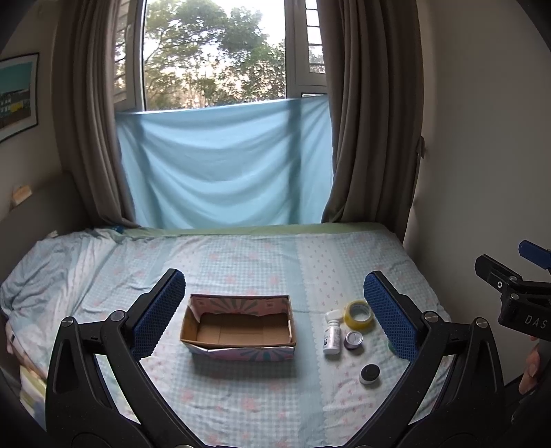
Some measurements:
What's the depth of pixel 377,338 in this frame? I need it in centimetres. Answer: Approximately 52.5 centimetres.
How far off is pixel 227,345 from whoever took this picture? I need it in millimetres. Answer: Roughly 456 millimetres from the viewpoint.
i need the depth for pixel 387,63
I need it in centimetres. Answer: Approximately 69.0 centimetres.
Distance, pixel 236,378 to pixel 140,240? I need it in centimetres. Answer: Best guess: 87.7 centimetres.
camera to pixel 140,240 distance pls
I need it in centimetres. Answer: Its depth is about 97.7 centimetres.
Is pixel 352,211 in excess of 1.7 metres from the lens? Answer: No
